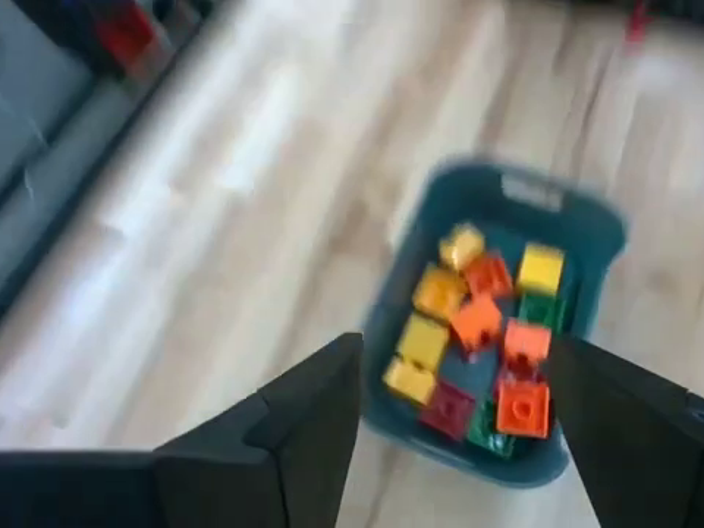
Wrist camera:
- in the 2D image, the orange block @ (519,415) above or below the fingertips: below
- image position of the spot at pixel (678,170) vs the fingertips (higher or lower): higher
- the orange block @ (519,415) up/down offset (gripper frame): down 15cm
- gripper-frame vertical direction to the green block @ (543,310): down
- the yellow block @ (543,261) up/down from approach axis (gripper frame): down 6cm
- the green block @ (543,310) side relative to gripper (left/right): right
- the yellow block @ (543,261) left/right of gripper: right
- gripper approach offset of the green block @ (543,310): 23cm
